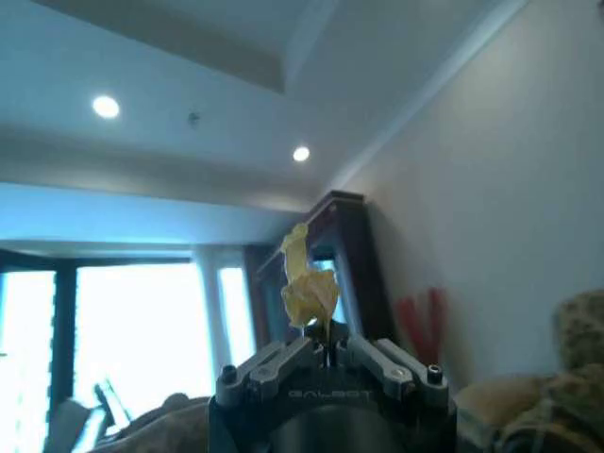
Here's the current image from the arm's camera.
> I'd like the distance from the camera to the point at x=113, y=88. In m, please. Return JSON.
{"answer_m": 2.13}
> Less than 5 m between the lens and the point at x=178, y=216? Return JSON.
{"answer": true}
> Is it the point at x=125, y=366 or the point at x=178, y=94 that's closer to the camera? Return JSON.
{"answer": "point at x=178, y=94"}
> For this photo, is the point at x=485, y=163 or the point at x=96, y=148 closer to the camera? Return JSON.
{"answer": "point at x=485, y=163"}
